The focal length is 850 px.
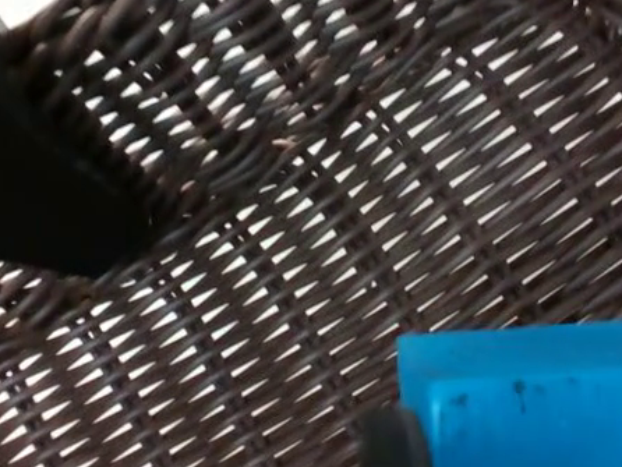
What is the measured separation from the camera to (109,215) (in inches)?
7.99

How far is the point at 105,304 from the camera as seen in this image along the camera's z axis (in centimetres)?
26.7

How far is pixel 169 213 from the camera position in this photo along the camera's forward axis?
0.819ft

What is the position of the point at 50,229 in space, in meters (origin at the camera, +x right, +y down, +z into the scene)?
(-0.060, -0.001, 0.195)

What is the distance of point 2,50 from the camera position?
176 millimetres

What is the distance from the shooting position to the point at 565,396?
0.327ft

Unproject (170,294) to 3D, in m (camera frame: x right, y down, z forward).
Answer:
(-0.043, 0.019, 0.262)

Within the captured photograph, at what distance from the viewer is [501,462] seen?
0.10 metres

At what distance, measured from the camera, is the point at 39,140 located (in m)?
0.17

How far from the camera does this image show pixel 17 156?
173mm

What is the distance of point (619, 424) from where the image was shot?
9.9 centimetres
